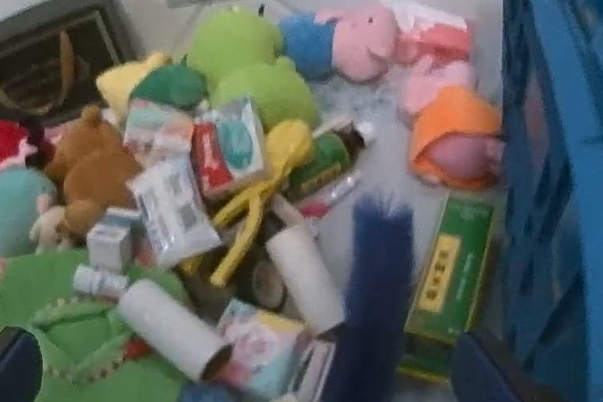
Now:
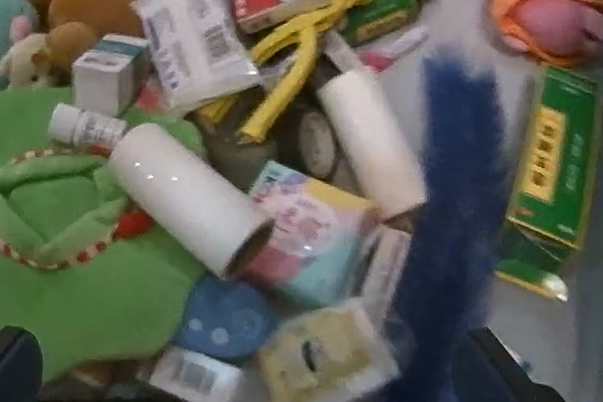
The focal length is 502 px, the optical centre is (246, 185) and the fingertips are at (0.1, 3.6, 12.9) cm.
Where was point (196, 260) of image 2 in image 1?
[180, 371]
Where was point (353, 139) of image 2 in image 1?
[291, 280]
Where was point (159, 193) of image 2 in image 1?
[153, 327]
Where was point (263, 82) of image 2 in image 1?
[223, 243]
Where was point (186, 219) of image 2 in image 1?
[172, 344]
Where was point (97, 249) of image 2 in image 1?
[113, 367]
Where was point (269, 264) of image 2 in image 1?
[232, 373]
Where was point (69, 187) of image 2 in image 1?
[91, 325]
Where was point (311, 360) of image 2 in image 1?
out of view
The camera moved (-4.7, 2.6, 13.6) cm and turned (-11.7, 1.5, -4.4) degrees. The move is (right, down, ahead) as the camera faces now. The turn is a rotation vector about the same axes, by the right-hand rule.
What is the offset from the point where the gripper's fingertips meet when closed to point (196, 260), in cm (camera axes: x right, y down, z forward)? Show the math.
Same point in image 1: (180, 371)
Lens distortion: too large to triangulate
Depth ≈ 30.9 cm
Right of the camera = (x - centre x) × depth / focal length = (196 - 246) × 30.9 / 502 = -3.1 cm
Down from the camera = (y - centre y) × depth / focal length = (260 - 185) × 30.9 / 502 = 4.6 cm
From the fingertips = (right, down, depth) - fingertips = (-3.1, 4.6, 30.9) - (0.1, 3.6, 12.9) = (-3.2, 1.0, 18.0) cm
Between the fingers? no
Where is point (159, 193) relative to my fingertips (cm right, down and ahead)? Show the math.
Same point in image 1: (153, 327)
Lens distortion: too large to triangulate
Depth ≈ 28.8 cm
Right of the camera = (x - centre x) × depth / focal length = (159 - 246) × 28.8 / 502 = -5.0 cm
Down from the camera = (y - centre y) × depth / focal length = (193 - 185) × 28.8 / 502 = 0.5 cm
From the fingertips = (right, down, depth) - fingertips = (-5.0, 0.5, 28.8) - (0.1, 3.6, 12.9) = (-5.1, -3.1, 15.9) cm
Between the fingers? no
